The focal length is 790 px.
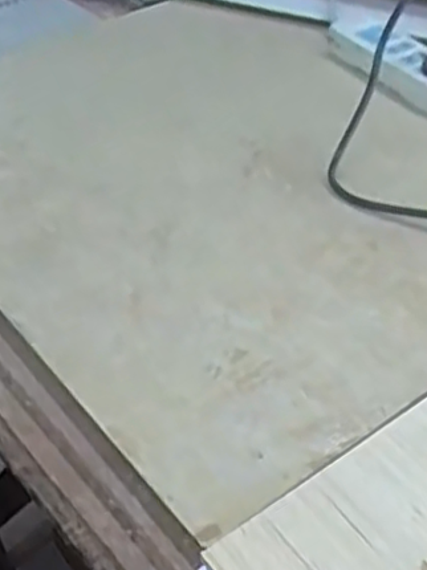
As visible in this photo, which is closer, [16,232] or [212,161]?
[16,232]

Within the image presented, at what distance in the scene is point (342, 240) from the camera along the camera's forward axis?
0.60m

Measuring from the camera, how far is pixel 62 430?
0.51 metres

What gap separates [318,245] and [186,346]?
0.452 ft

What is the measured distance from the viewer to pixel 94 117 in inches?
29.65

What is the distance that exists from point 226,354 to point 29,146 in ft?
1.00

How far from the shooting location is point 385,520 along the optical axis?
15.50 inches

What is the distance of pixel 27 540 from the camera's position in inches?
41.98

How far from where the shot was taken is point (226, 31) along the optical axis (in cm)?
84.6

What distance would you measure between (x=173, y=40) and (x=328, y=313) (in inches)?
16.61

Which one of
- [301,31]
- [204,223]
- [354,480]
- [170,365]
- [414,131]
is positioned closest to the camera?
[354,480]

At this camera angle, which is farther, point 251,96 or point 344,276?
point 251,96

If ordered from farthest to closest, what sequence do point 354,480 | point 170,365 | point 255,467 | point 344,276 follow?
1. point 344,276
2. point 170,365
3. point 255,467
4. point 354,480

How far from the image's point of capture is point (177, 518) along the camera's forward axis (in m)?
0.44

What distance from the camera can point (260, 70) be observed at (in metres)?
0.78

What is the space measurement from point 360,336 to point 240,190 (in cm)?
18.5

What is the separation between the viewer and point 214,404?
0.49 metres

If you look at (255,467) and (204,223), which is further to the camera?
(204,223)

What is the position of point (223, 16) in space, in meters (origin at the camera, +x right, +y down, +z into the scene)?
(0.012, -0.286, 0.873)

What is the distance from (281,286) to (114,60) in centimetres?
39.3

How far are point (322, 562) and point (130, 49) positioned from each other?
2.042 ft

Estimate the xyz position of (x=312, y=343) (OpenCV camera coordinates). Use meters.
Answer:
(0.066, 0.040, 0.523)

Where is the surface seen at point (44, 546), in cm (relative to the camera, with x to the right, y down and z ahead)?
(-22.4, 34.9, 104.5)
